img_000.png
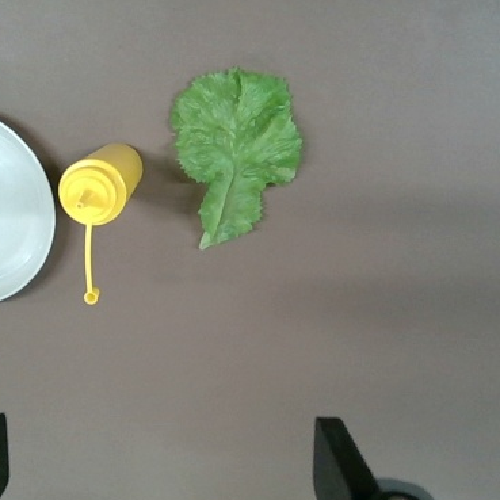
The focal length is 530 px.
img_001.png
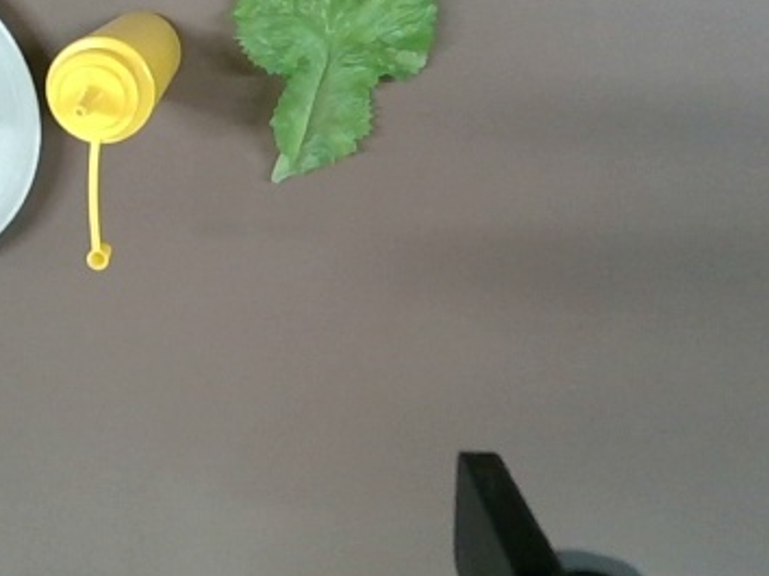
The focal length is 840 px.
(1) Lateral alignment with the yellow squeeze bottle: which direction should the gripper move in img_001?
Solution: left
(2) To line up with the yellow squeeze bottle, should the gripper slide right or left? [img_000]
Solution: left
